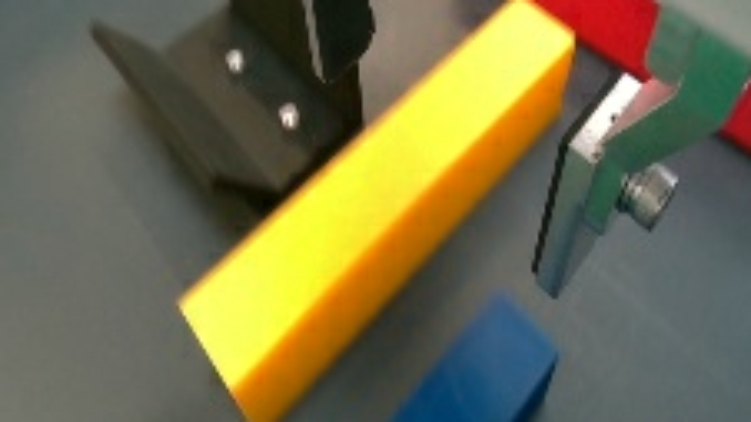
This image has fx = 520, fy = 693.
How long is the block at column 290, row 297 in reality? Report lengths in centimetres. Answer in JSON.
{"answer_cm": 19.7}
